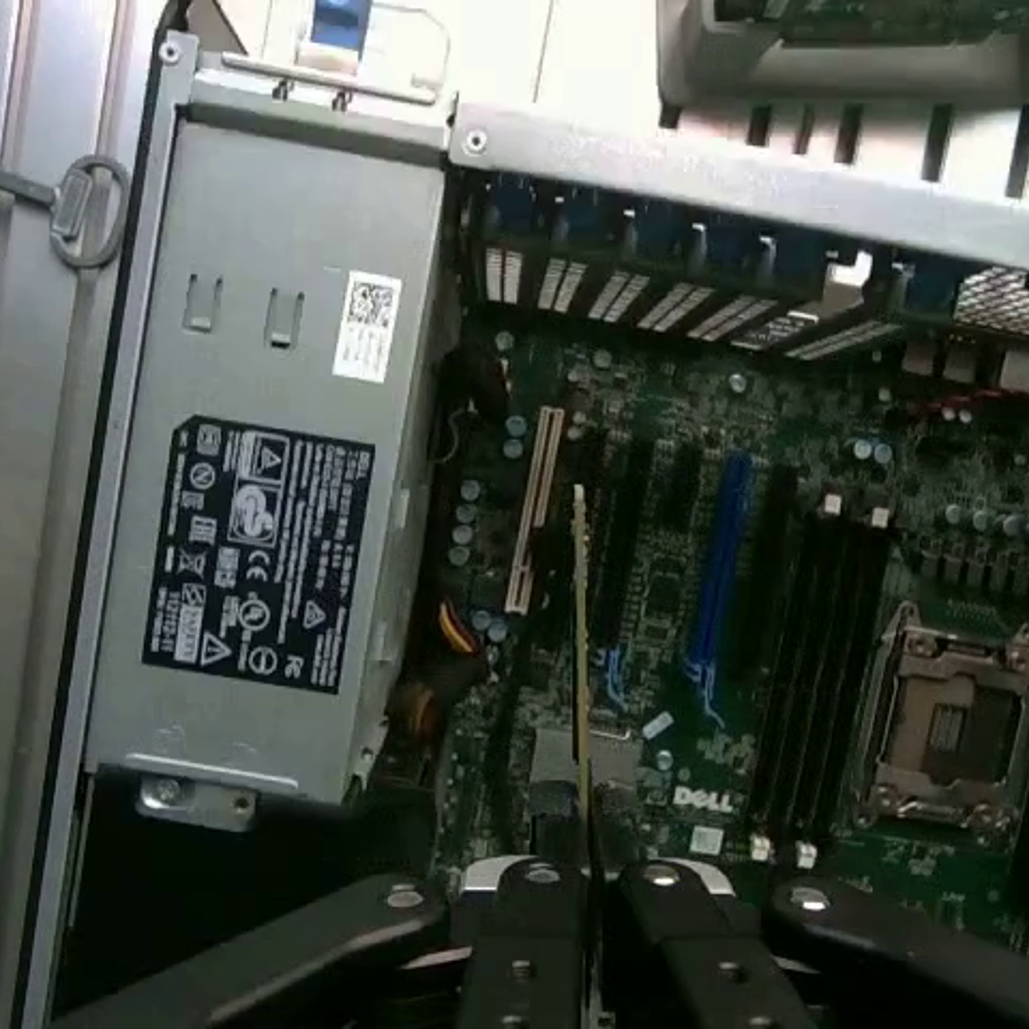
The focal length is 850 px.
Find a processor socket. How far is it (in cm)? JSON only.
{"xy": [950, 712], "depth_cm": 36.9}
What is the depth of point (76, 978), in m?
0.22
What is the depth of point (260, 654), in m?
0.21
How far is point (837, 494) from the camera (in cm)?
35.9
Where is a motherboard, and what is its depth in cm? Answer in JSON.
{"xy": [837, 552], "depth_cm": 36.3}
